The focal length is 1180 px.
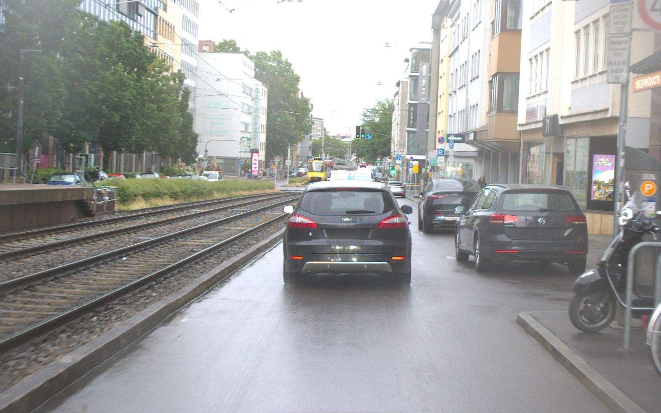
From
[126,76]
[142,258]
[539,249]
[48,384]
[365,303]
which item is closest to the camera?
[48,384]

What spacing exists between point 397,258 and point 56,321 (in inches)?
186

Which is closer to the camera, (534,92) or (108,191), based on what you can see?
(108,191)

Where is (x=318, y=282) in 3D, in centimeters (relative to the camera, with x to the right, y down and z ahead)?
(-12, 105, 1556)

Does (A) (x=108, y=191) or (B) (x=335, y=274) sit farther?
(A) (x=108, y=191)

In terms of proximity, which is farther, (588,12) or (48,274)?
(588,12)

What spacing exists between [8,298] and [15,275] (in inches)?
97.6

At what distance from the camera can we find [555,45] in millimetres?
40262

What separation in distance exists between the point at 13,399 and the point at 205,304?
6.85m

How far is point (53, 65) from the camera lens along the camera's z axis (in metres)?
57.7

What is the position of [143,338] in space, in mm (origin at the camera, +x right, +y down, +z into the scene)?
(-1676, 1227, 10705)

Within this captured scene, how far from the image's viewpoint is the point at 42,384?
7837 millimetres

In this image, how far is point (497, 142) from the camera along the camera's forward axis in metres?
53.0

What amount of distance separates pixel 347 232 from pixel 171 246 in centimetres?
1010

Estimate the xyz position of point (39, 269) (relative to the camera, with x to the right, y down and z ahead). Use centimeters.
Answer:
(-445, 103, 1814)

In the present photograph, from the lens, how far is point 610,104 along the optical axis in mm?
30302

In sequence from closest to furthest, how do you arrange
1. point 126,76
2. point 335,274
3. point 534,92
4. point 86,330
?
point 86,330
point 335,274
point 534,92
point 126,76

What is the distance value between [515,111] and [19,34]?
2595 centimetres

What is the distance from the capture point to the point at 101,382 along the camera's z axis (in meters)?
8.66

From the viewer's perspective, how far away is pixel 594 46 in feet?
109

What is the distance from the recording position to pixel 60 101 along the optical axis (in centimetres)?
5900

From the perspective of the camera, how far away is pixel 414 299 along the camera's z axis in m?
15.3

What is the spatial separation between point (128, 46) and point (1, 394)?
72.5 metres
